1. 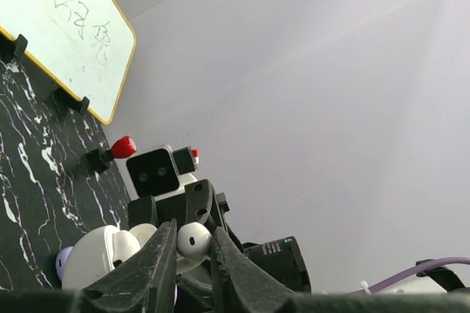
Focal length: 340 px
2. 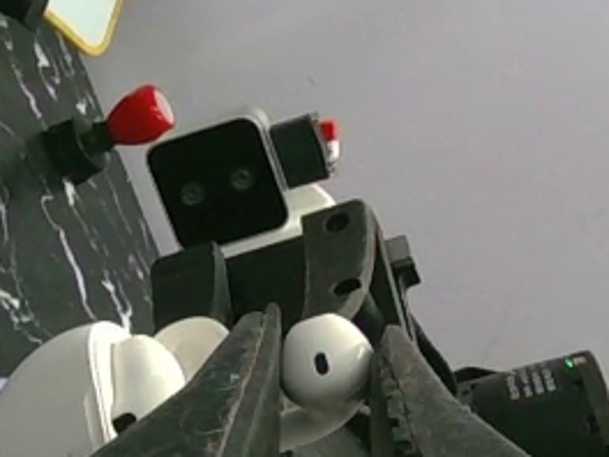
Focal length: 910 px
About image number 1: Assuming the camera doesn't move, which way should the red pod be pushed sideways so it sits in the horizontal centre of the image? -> Right.
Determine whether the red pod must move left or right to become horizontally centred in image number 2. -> Right.
